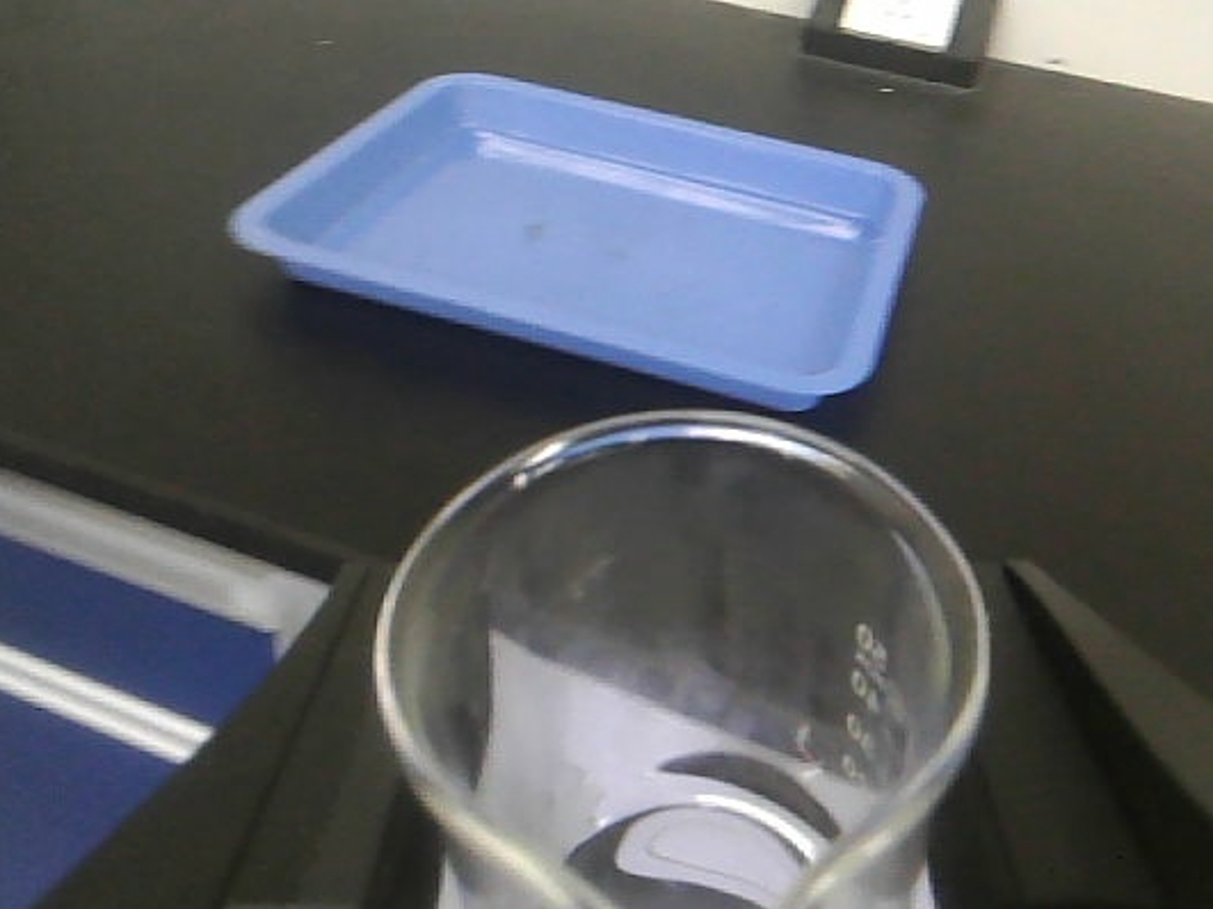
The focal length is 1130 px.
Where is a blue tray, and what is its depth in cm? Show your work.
Position in the image: (691, 252)
Endpoints: (322, 148), (891, 303)
Apparent span = sqrt((891 - 322)^2 + (303 - 148)^2) = 590 px
True span: about 32.7 cm
Distance = focal length * true span / apparent span = 1130 * 32.7 / 590 = 62.6 cm
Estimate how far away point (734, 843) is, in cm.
11.5
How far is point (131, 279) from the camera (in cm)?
55.6
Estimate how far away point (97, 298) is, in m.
0.541
